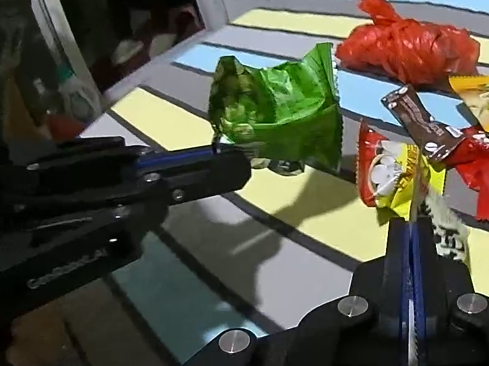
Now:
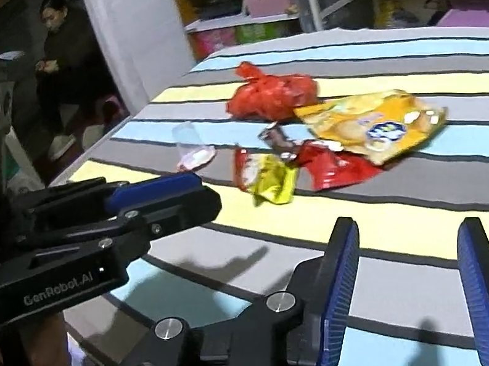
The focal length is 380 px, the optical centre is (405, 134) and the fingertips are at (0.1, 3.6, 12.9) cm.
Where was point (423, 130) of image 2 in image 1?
out of view
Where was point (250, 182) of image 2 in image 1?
[382, 190]
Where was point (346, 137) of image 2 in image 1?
out of view
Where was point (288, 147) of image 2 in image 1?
[434, 134]
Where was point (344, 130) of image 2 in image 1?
out of view
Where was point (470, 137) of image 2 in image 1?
out of view
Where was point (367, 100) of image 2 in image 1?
out of view
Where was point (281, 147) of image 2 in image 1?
[423, 131]
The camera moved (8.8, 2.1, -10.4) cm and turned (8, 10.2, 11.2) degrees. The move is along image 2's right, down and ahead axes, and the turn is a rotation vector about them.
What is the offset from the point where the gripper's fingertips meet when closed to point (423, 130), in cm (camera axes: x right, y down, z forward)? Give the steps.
Match in image 1: out of view, so can't triangulate
Depth by eye ≈ 33.1 cm
Right of the camera = (x - centre x) * depth / focal length = (423 - 405) * 33.1 / 380 = 1.6 cm
Down from the camera = (y - centre y) * depth / focal length = (130 - 134) * 33.1 / 380 = -0.3 cm
From the fingertips = (right, down, depth) - fingertips = (1.6, -0.3, 33.1) - (0.1, 3.6, 12.9) = (1.5, -3.9, 20.2) cm
Is that point where the fingertips would close? no
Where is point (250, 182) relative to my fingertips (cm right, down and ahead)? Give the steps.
Match in image 1: (382, 190)
Lens distortion: too large to triangulate
Depth by eye ≈ 28.5 cm
Right of the camera ≈ -12.4 cm
Down from the camera ≈ 3.8 cm
From the fingertips = (right, down, depth) - fingertips = (-12.4, 3.8, 28.5) - (0.1, 3.6, 12.9) = (-12.5, 0.2, 15.6) cm
Is that point where the fingertips would close? no
